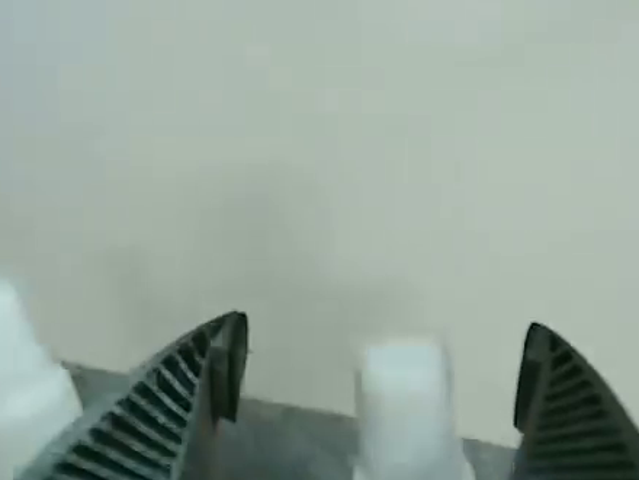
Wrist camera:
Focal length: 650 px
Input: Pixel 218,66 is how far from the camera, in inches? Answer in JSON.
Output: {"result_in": 9.7}
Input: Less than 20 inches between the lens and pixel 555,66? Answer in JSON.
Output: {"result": true}
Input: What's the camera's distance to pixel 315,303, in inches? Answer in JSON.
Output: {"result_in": 11.3}
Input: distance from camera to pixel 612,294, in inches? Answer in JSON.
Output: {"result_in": 9.9}
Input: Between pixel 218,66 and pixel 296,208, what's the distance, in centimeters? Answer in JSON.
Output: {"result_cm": 6.4}
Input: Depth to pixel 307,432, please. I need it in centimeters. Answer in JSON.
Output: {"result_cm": 29.9}
